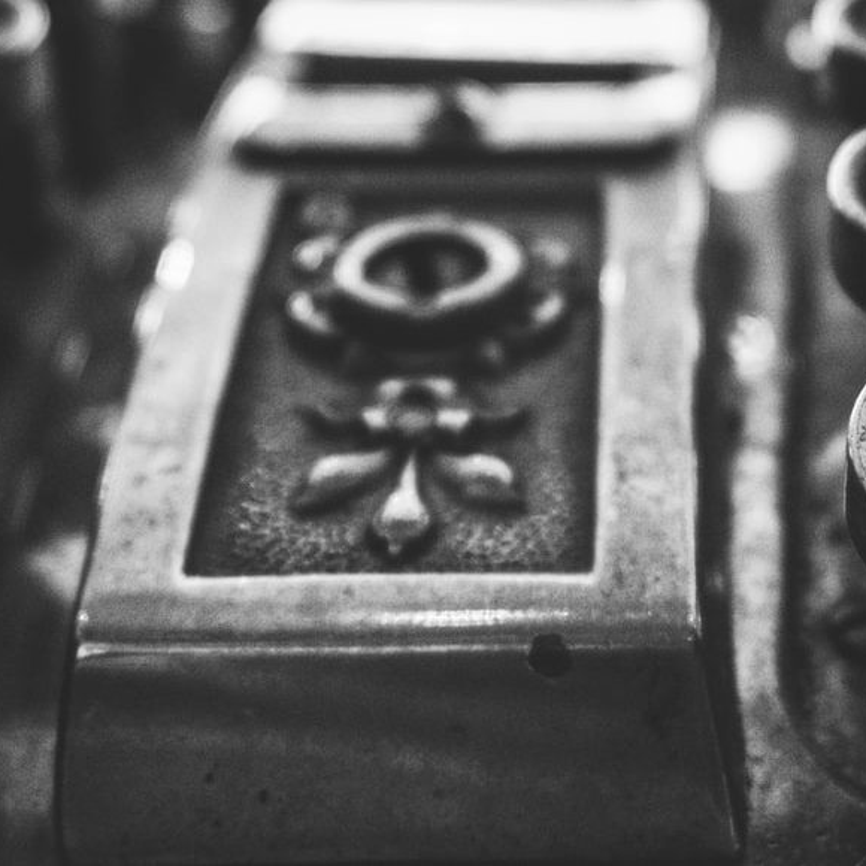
Please compute the straight-line distance between the floral relief ornament at <409, 454> and the circular metal boss at <426, 278>. Give it in centimetres. Digits only.
1.8
Please compute the straight-line distance between the spot at <620, 109> and the spot at <105, 181>. Give it in centimetres. Digits only.
6.1
Please compute the straight-line distance between the spot at <680, 235> and the spot at <484, 150>. Give it in centimetres. Digits only.
2.0
What's the camera's distance to the spot at <105, 181> (centimetres)? Digits only.
23.5
distance camera the floral relief ornament
Give it in centimetres. Digits only.
17.0
What is the distance between the camera and the circular metal boss (centimetres)? Digits only.
18.2
